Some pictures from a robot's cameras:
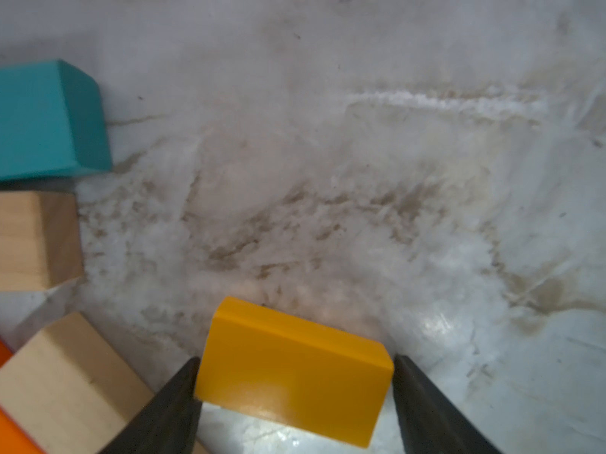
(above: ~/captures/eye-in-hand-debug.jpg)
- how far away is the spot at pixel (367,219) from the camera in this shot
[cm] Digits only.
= 9.2
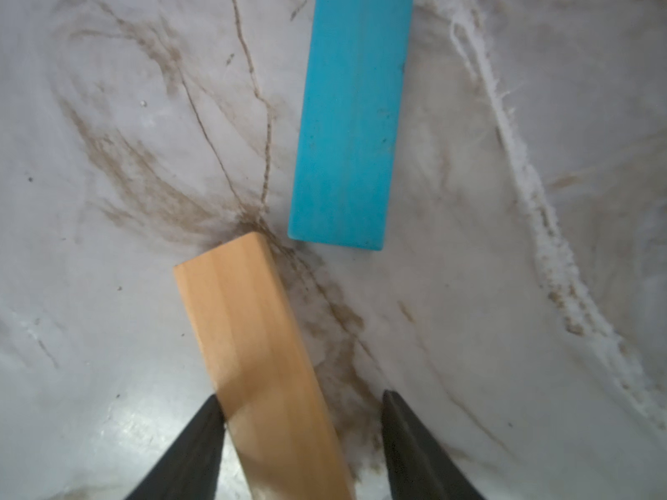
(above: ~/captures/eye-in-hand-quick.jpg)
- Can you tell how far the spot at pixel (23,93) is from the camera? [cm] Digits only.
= 9.4
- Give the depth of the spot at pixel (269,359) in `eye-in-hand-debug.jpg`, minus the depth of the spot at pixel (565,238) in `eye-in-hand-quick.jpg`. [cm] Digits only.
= -2.1
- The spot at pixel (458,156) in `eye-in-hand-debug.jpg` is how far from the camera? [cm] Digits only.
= 9.0
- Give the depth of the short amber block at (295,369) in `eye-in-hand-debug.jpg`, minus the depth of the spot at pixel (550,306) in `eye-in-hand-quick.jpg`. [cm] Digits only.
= -2.1
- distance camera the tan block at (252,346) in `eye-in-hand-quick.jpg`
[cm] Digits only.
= 8.0
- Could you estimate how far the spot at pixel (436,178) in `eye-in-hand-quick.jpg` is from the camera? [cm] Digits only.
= 10.0
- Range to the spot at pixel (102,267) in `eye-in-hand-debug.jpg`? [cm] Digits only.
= 9.3
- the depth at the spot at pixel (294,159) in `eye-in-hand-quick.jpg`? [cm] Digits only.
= 9.8
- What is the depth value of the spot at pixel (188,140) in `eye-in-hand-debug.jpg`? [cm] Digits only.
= 8.9
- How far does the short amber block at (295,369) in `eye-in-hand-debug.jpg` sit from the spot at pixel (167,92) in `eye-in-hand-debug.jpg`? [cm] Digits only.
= 9.6
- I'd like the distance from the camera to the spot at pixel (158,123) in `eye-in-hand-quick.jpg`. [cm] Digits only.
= 9.6
